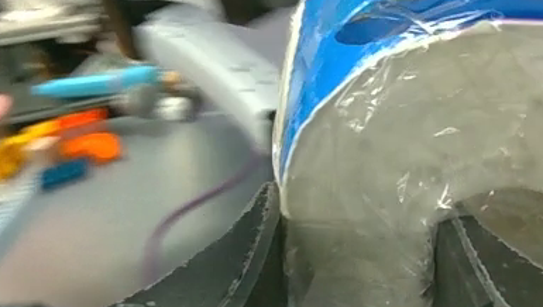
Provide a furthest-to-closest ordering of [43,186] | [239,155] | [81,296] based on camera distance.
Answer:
[43,186] > [239,155] > [81,296]

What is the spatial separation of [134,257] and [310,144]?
22.67 inches

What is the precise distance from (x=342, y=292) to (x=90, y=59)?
4.058 feet

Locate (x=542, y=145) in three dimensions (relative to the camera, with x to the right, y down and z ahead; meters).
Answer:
(0.051, -0.001, 0.108)

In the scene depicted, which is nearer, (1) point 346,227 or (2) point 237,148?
(1) point 346,227

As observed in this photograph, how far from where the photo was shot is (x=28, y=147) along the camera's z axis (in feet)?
2.845

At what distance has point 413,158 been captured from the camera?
0.114 m

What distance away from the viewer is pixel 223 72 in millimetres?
564

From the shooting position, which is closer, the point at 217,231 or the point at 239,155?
the point at 217,231

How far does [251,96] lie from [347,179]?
42.6cm

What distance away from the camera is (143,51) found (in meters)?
0.650

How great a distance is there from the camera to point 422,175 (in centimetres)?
11.5

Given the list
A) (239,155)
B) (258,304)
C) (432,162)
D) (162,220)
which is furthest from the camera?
(239,155)

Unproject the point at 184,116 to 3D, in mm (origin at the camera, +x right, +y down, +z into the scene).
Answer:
(-118, -53, 880)

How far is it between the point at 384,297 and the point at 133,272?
1.793 ft

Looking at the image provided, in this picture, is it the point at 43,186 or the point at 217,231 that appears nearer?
the point at 217,231

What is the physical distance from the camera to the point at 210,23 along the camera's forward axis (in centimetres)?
61.1

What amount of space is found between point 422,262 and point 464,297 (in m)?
0.036

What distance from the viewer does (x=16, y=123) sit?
95.5 centimetres

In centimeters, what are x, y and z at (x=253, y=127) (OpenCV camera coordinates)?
(-1.4, -2.3, 54.9)

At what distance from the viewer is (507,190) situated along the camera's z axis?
11.4cm

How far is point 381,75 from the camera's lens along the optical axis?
0.349 feet

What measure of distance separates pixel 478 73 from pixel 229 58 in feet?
1.576
